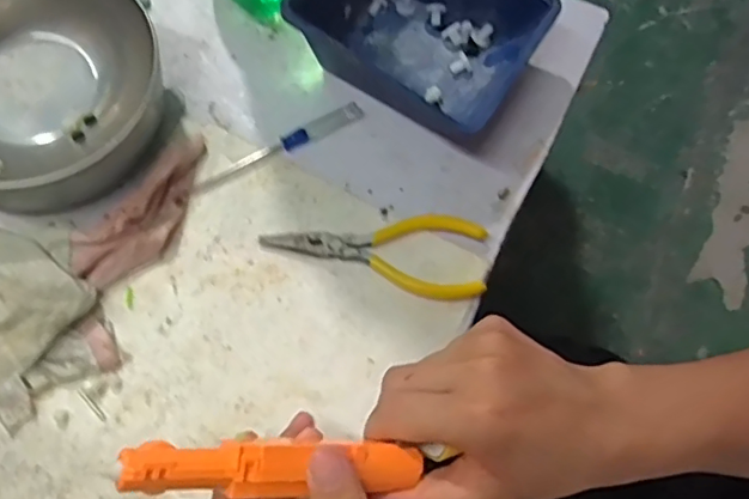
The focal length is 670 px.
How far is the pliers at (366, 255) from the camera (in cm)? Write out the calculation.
Edges: (270, 234), (484, 240)
Actual span across the line of sight: about 12.4 cm
Span in the image = sqrt((484 - 270)^2 + (240 - 234)^2) = 214 px
Depth = focal length * actual span / span in the image = 670 * 12.4 / 214 = 38.8 cm
